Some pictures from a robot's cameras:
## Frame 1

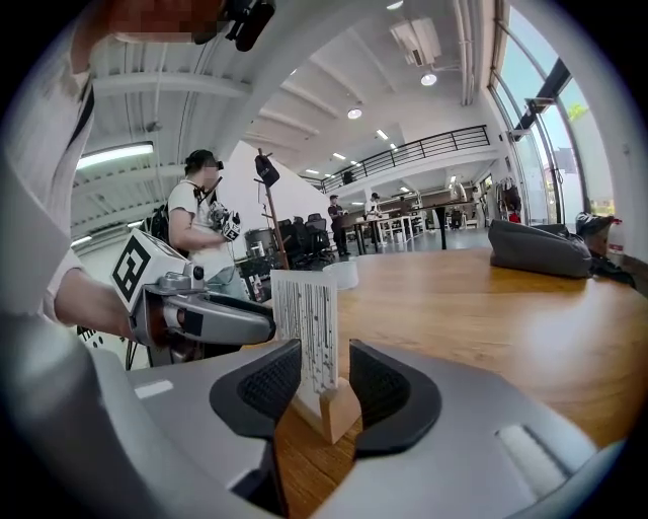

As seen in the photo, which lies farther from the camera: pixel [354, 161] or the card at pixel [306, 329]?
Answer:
pixel [354, 161]
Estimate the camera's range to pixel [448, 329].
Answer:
It's roughly 7.0 inches from the lens.
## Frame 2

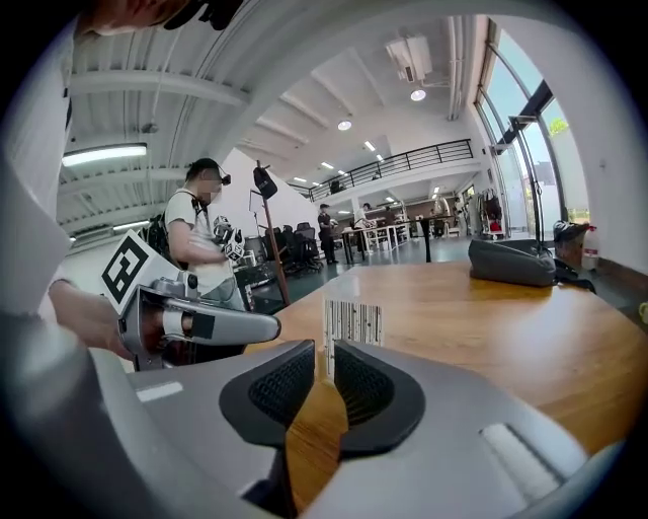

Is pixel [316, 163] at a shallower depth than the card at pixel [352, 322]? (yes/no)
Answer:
no
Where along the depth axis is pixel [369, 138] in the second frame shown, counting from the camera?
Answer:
It's 171.6 inches away.
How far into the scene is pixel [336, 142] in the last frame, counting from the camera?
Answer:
Close to 184.4 inches.
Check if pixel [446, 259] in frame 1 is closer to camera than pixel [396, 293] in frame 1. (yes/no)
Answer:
no
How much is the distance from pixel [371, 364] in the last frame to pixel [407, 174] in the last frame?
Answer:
Estimated: 237.0 inches.
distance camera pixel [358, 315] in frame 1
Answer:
The depth is 11.3 inches.
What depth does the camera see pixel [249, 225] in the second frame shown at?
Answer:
Around 111.0 inches.
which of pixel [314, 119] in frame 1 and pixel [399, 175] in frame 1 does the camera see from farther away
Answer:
It would be pixel [399, 175] in frame 1.
